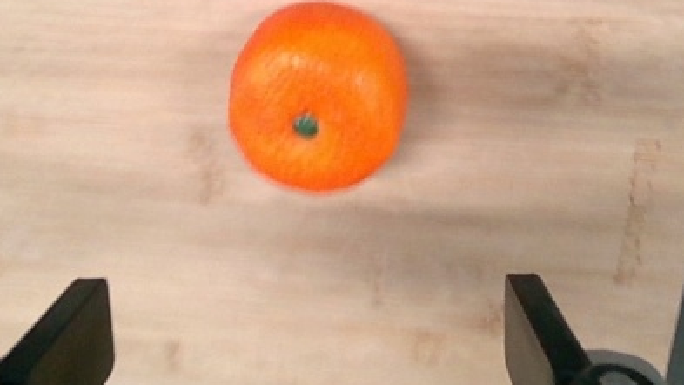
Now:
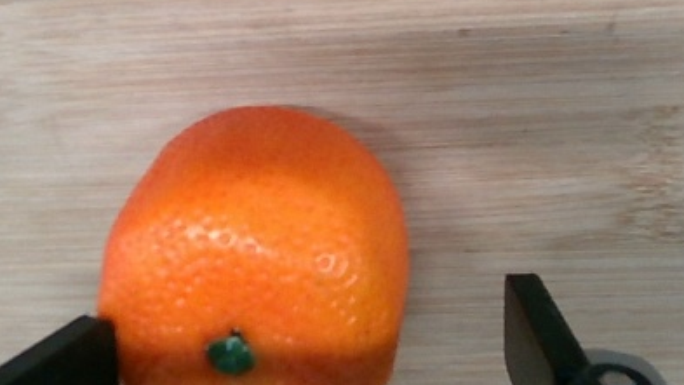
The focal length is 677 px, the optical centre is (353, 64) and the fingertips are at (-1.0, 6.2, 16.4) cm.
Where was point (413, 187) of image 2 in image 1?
[428, 55]
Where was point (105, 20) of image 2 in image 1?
out of view
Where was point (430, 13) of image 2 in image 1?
out of view
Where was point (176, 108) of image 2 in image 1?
out of view
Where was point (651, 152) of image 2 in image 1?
[582, 47]
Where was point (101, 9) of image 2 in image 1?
out of view
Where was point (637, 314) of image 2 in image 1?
[564, 154]
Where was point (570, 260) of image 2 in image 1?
[523, 114]
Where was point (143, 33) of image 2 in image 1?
out of view
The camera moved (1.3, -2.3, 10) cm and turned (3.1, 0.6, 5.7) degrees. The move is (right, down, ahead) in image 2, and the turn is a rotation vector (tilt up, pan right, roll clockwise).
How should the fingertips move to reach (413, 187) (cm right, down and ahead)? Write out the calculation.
In image 1: (428, 55)
Lens distortion: small
With the camera's turn undone = (428, 55) rotated by (-3.1, -0.6, -5.7) degrees = (421, 85)
Parallax in y = 85 - 187 = -102 px
Pixels from centre = 85 - 64 = 21 px
Depth = (focal length × move down - pixels from centre × move ahead) / parallax = (677 × (-2.3) - 21 × 10) / (-102) = (-1557.1 - 210) / (-102) = -1767.1 / (-102) = 17.3 cm
Right of the camera = (x - centre x) × depth / focal length = (413 - 353) × 17.3 / 677 = 1.5 cm
Down from the camera = (y - centre y) × depth / focal length = (187 - 64) × 17.3 / 677 = 3.1 cm
From the fingertips = (right, down, depth) - fingertips = (1.5, 3.1, 17.3) - (-1.0, 6.2, 16.4) = (2.5, -3.1, 0.9) cm
Would closing now pinch that exact spot? no
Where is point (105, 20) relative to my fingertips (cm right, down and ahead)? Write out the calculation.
In image 1: out of view, so can't triangulate
Depth ≈ 16.9 cm
Right of the camera = (x - centre x) × depth / focal length = (105 - 353) × 16.9 / 677 = -6.2 cm
Down from the camera = (y - centre y) × depth / focal length = (20 - 64) × 16.9 / 677 = -1.1 cm
From the fingertips = (right, down, depth) - fingertips = (-6.2, -1.1, 16.9) - (-1.0, 6.2, 16.4) = (-5.2, -7.3, 0.5) cm
Would closing now pinch that exact spot? no
